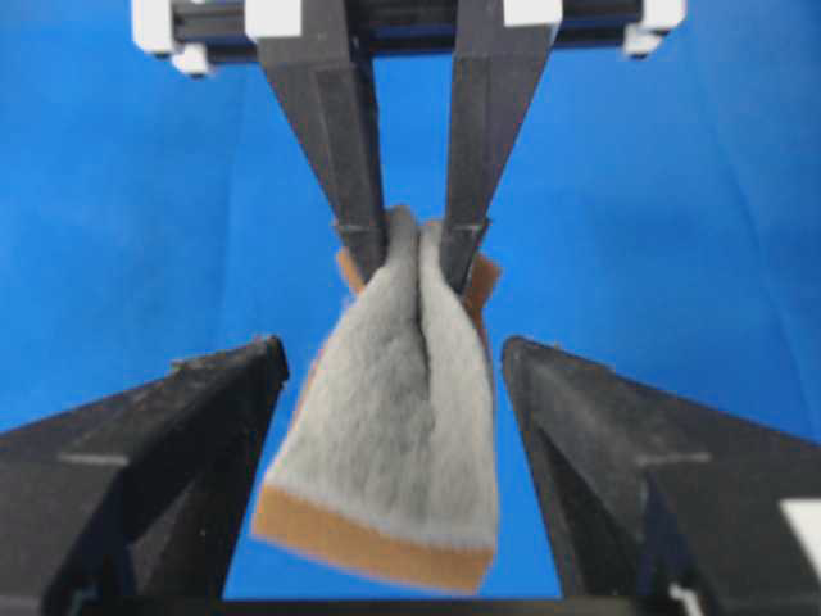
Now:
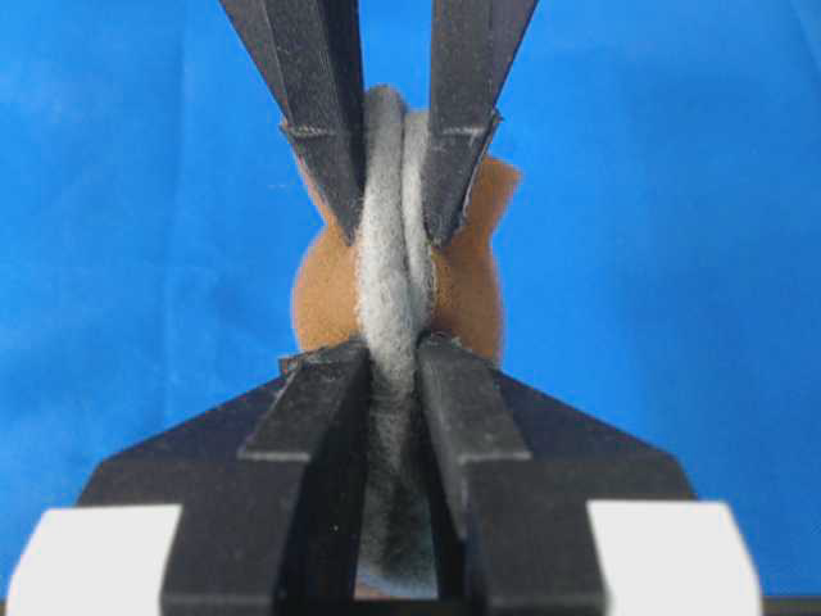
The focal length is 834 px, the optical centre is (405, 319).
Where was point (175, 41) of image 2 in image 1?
[225, 181]
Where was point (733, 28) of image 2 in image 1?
[688, 173]
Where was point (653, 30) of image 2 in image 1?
[622, 173]
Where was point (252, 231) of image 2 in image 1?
[287, 333]
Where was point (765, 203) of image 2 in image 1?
[719, 311]
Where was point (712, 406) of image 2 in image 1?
hidden
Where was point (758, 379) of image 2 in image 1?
hidden
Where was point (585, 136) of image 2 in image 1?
[567, 258]
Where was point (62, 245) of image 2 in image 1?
[126, 344]
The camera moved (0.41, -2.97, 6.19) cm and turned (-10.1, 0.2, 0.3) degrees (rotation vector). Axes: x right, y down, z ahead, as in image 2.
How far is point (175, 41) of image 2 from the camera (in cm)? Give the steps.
Same point in image 1: (225, 181)
Lens distortion: small
Corrected for the turn = (225, 181) rotated by (10.1, -0.2, -0.3) degrees = (212, 25)
Disparity in x = 212 - 175 = 37 px
Pixels from centre = 212 - 405 = -193 px
Depth = (focal length * move right - pixels from centre * move ahead) / disparity = (834 * 0.41 - (-193) * 6.19) / 37 = (341.94 - (-1194.67)) / 37 = 1536.61 / 37 = 41.5 cm
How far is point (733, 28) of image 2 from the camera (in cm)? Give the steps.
Same point in image 1: (688, 173)
Lens distortion: small
Corrected for the turn = (688, 173) rotated by (10.1, -0.2, -0.3) degrees = (697, 14)
Disparity in x = 697 - 733 = -36 px
Pixels from centre = 697 - 405 = 292 px
Depth = (focal length * move right - pixels from centre * move ahead) / disparity = (834 * 0.41 - 292 * 6.19) / (-36) = (341.94 - 1807.48) / (-36) = -1465.54 / (-36) = 40.7 cm
